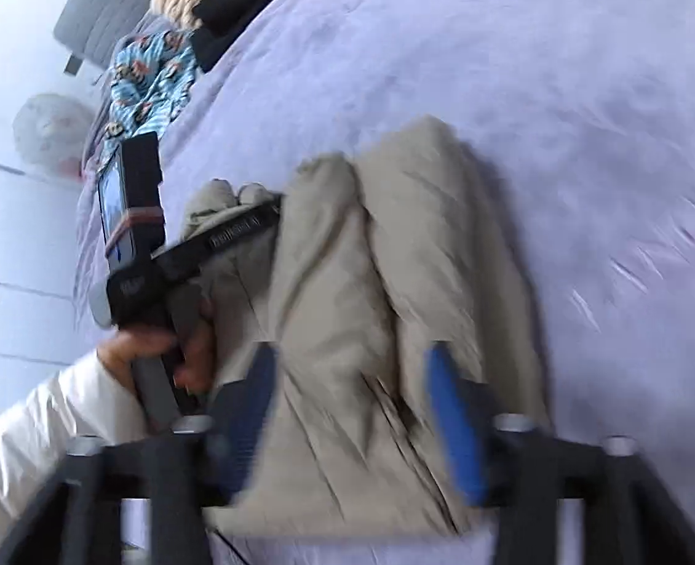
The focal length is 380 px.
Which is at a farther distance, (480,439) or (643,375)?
(643,375)

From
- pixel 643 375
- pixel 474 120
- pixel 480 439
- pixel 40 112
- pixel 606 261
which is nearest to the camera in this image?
pixel 480 439

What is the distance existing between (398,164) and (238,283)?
0.409ft

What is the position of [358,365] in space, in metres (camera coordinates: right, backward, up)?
(0.005, -0.165, -0.036)

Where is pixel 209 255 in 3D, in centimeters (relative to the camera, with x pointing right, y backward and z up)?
(-7.5, -19.6, 1.4)

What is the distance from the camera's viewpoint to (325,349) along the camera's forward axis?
174 mm

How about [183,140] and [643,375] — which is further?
[183,140]

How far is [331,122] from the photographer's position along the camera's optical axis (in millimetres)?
360

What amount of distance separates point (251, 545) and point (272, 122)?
46.8cm

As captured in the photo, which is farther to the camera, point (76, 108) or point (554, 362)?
point (76, 108)

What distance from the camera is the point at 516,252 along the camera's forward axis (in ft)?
0.688

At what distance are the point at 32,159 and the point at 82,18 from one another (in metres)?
0.870

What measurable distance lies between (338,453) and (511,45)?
0.979ft

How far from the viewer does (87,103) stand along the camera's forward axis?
5.716 feet

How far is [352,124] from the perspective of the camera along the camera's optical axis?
34.0 centimetres

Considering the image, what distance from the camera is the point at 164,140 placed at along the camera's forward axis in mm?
669

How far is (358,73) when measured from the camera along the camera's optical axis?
344mm

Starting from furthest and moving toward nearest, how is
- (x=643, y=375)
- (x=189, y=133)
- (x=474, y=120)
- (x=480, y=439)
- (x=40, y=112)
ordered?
(x=40, y=112), (x=189, y=133), (x=474, y=120), (x=643, y=375), (x=480, y=439)

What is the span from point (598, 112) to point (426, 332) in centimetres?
17.5

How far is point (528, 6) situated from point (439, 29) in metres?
0.087

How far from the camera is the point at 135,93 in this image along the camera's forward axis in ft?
2.483

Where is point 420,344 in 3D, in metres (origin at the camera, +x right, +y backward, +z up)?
(0.032, -0.162, -0.027)

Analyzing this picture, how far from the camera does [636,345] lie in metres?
0.148
